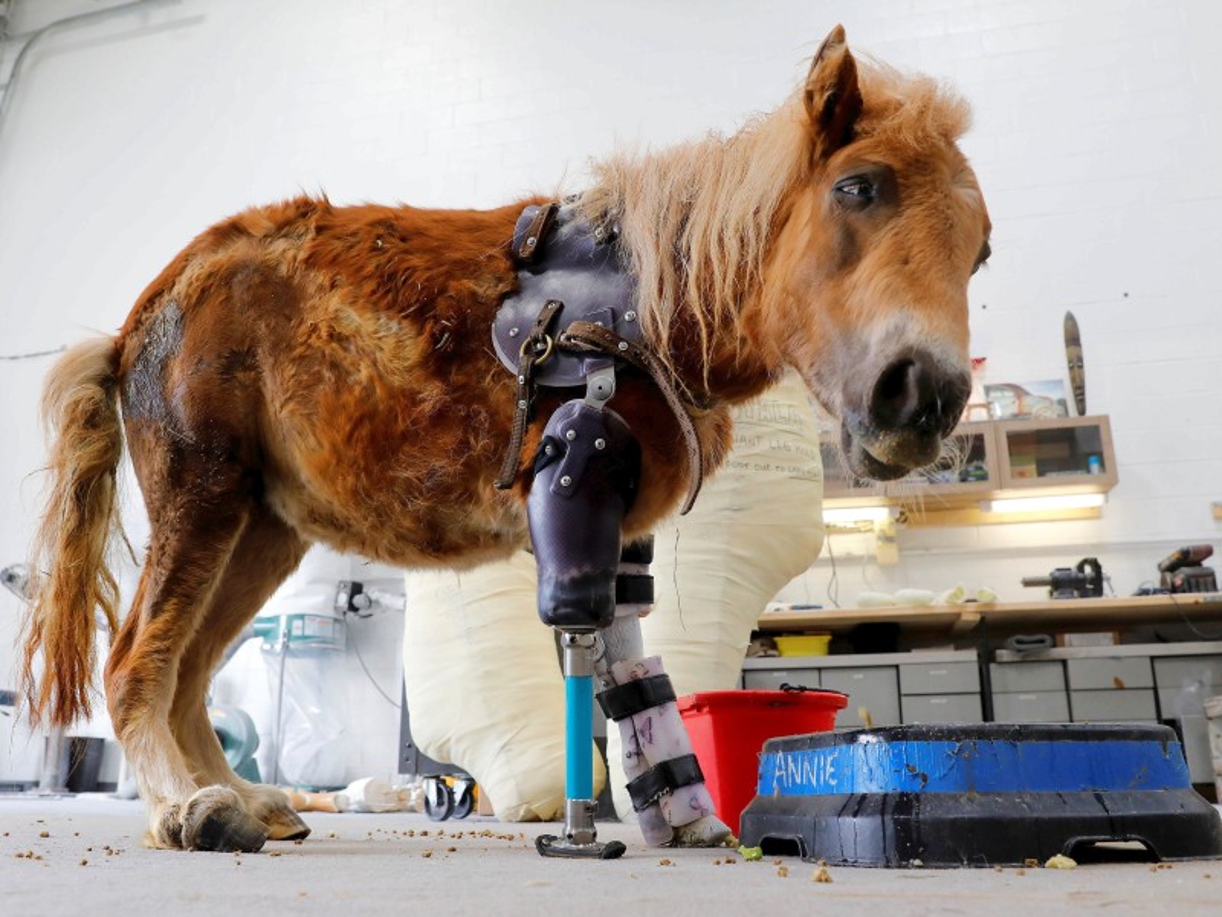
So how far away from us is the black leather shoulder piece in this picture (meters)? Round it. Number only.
1.8
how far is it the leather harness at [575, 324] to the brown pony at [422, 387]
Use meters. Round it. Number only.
0.2
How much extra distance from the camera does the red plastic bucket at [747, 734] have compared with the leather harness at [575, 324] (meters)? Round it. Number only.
0.3
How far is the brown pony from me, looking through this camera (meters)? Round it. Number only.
1.8
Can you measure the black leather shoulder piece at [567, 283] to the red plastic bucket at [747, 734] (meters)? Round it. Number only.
0.6
